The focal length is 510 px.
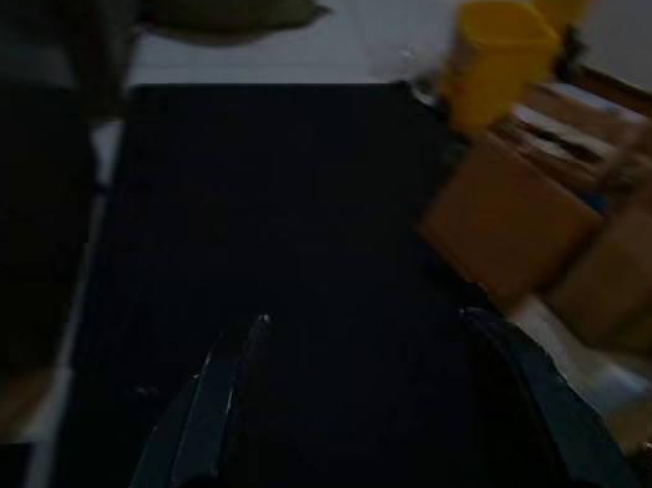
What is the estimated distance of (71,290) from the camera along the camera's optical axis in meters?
0.956

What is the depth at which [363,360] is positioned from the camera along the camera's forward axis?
35.65 inches

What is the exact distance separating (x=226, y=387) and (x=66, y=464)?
2.793 ft

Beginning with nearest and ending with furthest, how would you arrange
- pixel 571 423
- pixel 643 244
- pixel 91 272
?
pixel 571 423 < pixel 643 244 < pixel 91 272

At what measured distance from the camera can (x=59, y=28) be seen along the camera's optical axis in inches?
36.73

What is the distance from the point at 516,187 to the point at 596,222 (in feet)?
0.451

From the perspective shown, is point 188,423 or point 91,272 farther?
point 91,272

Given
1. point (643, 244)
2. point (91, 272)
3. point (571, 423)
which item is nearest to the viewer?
point (571, 423)

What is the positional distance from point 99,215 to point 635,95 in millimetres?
1053

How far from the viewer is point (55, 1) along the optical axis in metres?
0.918

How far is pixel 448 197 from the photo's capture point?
0.972m

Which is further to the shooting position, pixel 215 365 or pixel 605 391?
pixel 605 391

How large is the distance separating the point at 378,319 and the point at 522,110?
44.9 cm

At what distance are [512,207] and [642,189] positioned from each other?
0.671ft

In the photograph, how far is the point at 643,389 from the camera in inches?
30.02

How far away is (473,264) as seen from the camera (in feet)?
3.116

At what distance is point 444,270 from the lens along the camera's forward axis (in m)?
1.063

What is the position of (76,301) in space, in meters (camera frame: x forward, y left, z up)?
(0.952, 0.464, -0.108)

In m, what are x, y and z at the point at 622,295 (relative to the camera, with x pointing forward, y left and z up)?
(0.778, -0.455, -0.079)

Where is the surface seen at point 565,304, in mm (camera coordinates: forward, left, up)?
(844, -398, -101)

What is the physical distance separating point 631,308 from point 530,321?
0.522ft

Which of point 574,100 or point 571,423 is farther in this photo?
point 574,100

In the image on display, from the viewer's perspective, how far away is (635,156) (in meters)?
0.818
